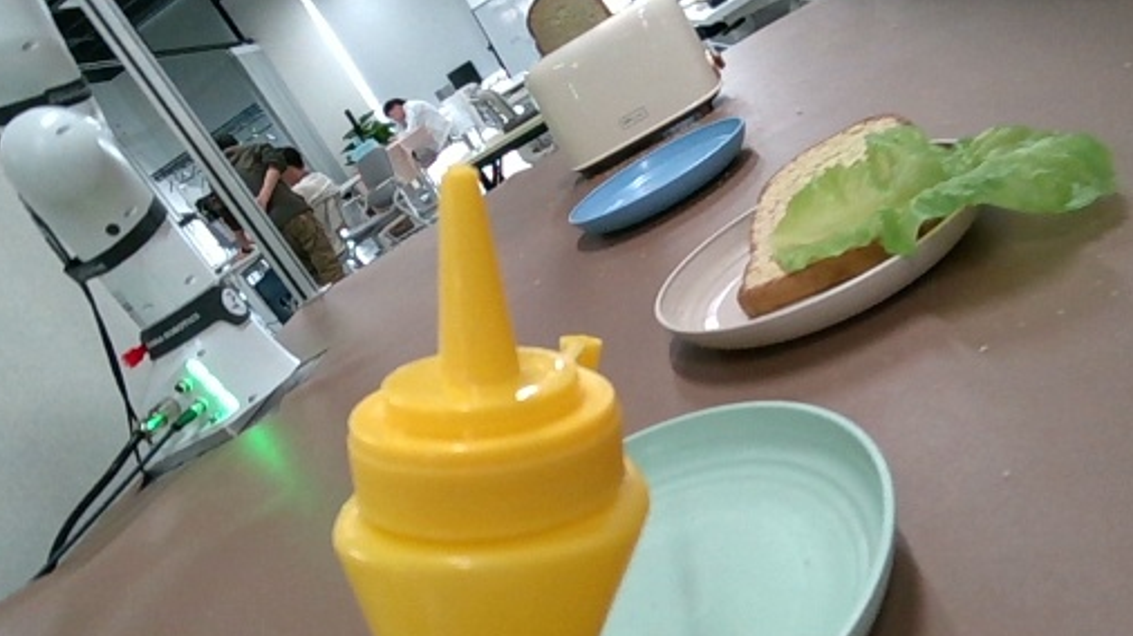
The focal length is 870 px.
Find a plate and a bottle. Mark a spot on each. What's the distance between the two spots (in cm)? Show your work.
Plate: pixel (704, 162), depth ≈ 78.9 cm
Bottle: pixel (491, 520), depth ≈ 10.8 cm
Gap in the image plane ≈ 26.6 cm
Depth gap = 78.9 − 10.8 = 68.1 cm
Distance = √(gap in the image plane² + depth gap²) = √(26.6² + 68.1²) = 73.1 cm
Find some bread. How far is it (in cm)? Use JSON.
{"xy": [769, 290], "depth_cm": 48.0}
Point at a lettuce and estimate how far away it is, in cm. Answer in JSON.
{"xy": [914, 180], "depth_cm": 43.4}
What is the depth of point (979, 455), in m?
0.30
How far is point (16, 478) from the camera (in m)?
1.10
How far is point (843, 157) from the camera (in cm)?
53.3
